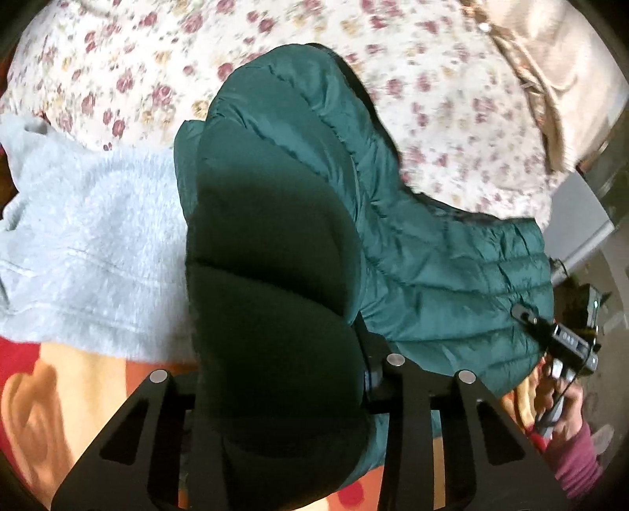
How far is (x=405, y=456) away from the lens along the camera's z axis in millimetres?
40

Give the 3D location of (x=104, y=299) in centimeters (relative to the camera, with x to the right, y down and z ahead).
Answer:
(-15.3, 3.1, 12.9)

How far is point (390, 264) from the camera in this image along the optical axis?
0.20 m

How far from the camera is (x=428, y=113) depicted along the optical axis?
289 mm

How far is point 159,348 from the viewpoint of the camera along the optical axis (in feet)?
0.48

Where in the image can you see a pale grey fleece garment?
[86,236]

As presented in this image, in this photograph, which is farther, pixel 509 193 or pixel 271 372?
pixel 509 193

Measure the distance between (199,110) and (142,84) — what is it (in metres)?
0.09

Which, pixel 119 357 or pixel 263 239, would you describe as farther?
pixel 119 357

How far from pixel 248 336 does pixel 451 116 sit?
429 mm

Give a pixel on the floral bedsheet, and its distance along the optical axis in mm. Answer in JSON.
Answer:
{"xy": [452, 118], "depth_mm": 304}

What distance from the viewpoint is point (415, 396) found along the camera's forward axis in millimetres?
61

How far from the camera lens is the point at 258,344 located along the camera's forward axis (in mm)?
66

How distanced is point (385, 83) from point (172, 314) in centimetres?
36.1

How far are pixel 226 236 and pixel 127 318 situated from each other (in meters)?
0.13

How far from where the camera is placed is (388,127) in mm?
286

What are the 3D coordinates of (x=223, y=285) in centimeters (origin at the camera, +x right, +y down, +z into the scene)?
(-2.9, 0.9, 7.7)

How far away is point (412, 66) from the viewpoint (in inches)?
9.59

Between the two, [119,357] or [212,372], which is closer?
[212,372]
